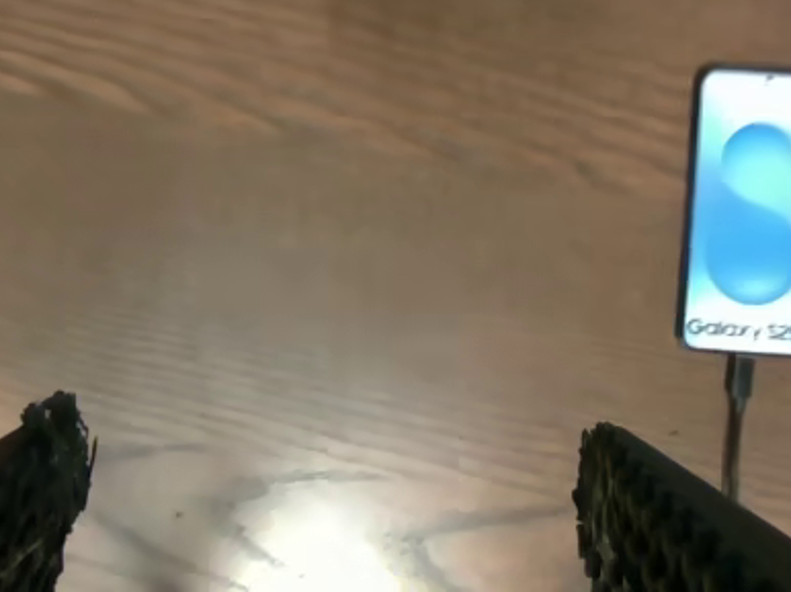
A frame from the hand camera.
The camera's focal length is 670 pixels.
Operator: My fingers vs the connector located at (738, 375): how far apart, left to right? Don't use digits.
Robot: Right twenty-three centimetres
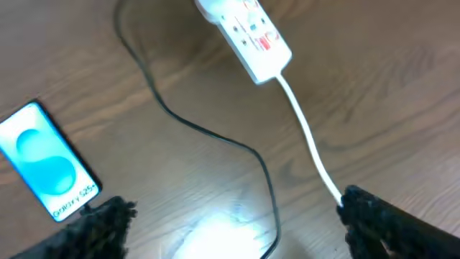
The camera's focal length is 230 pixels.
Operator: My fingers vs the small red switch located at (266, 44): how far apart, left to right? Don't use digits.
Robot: Right five centimetres
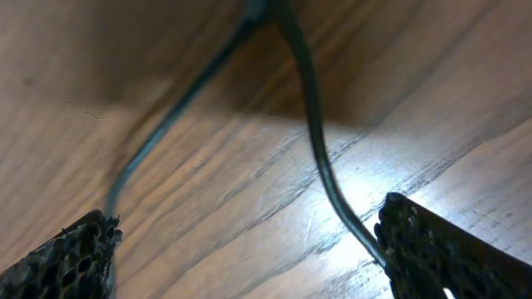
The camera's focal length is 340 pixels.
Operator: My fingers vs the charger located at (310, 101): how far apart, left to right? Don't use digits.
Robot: Right three centimetres
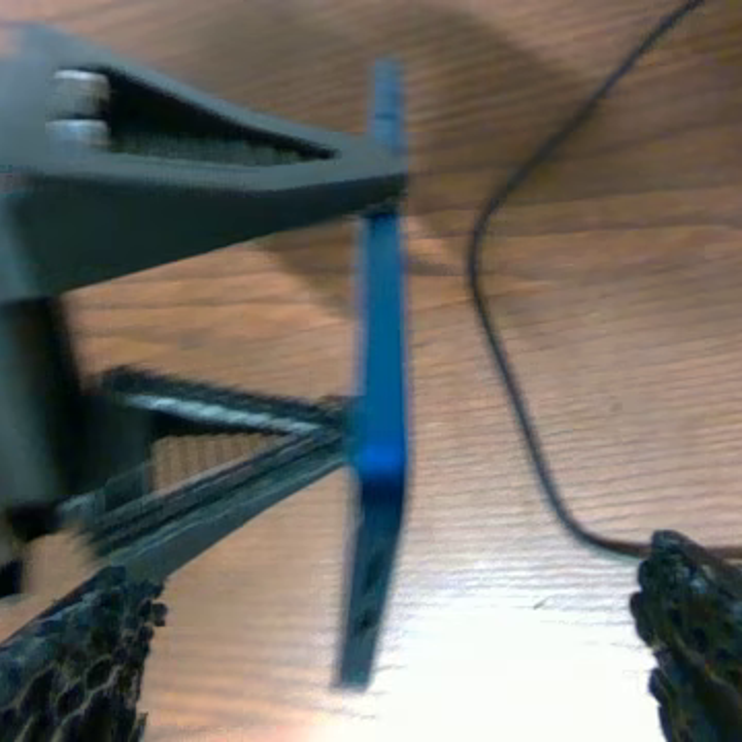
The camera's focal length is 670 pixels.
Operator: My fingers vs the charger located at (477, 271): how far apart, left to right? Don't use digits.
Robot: Right five centimetres
